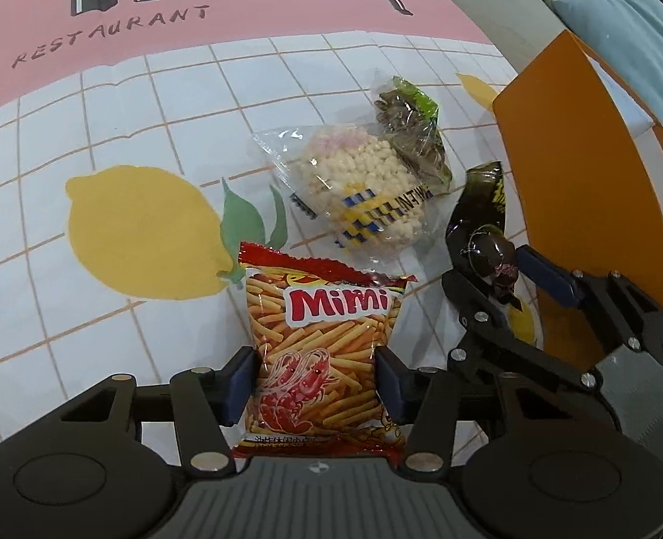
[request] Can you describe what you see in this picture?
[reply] Black gripper fingers are around a red and yellow Mimi snack packet on a lemon-print tablecloth, with other wrapped snacks, an orange box and part of another black gripper nearby.
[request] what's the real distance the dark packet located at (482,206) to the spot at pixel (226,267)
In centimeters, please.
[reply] 14 centimeters.
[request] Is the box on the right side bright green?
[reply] No, it's orange.
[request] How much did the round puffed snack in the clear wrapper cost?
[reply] I can't tell its price from here.
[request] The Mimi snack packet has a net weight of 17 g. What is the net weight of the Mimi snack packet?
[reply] The Mimi snack packet has a net weight of 17 g.
